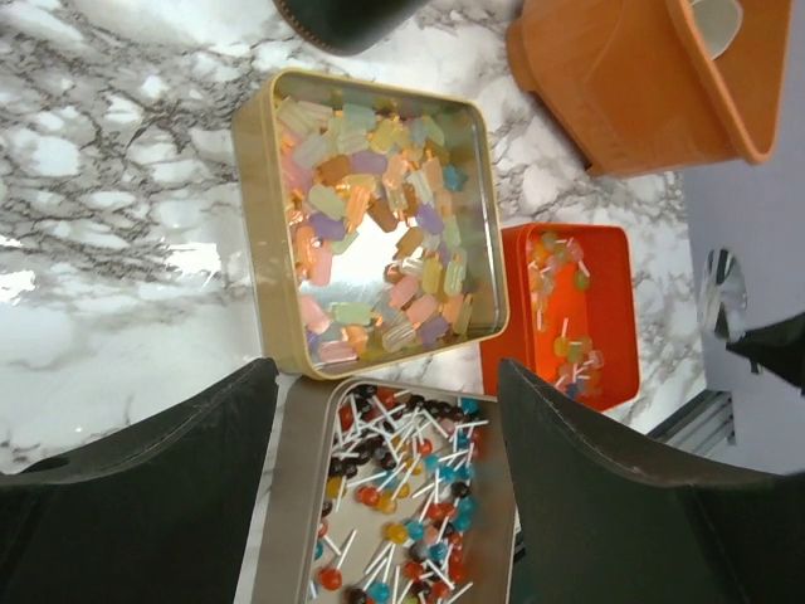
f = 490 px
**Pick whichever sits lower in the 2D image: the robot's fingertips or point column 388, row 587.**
point column 388, row 587

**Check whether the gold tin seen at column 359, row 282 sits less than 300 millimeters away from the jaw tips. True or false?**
true

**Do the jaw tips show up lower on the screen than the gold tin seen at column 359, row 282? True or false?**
true

